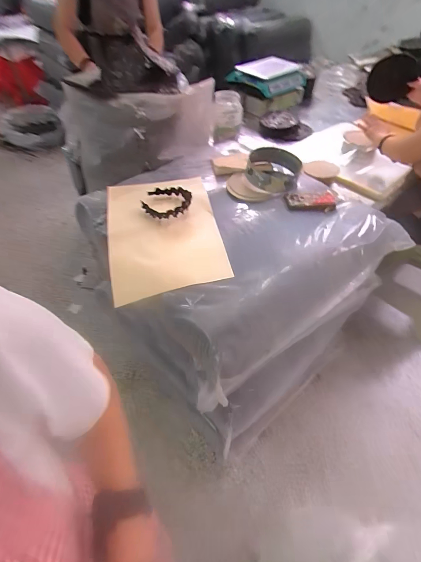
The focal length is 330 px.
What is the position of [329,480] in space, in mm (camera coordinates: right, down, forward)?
(437, 735, 1218)

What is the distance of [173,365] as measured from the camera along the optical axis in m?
1.065

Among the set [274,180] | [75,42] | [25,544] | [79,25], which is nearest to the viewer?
[25,544]

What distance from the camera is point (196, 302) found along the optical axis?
2.620 ft

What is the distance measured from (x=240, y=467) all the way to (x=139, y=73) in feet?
4.778

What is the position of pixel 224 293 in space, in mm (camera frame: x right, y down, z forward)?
(33, 30, 809)

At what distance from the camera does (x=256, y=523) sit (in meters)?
1.146

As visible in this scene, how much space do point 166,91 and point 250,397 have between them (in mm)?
1081

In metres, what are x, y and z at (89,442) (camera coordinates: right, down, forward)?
(-0.133, 0.178, 0.362)

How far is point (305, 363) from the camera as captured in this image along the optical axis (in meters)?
1.240

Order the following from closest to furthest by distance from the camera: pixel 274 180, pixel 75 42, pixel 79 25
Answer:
pixel 274 180 < pixel 75 42 < pixel 79 25

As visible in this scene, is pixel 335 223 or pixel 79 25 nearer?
pixel 335 223

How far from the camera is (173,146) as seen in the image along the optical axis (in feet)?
4.004

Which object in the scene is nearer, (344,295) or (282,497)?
(344,295)

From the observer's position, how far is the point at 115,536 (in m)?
0.316

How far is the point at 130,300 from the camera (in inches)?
33.59

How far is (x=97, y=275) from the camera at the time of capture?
1904 mm

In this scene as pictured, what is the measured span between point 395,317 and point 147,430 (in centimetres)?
126.4

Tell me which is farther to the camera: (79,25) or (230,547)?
(79,25)

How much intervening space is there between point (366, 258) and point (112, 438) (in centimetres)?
86.3

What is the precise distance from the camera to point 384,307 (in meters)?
1.615

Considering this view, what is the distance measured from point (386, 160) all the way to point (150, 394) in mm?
1350

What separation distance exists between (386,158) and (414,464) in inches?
46.20
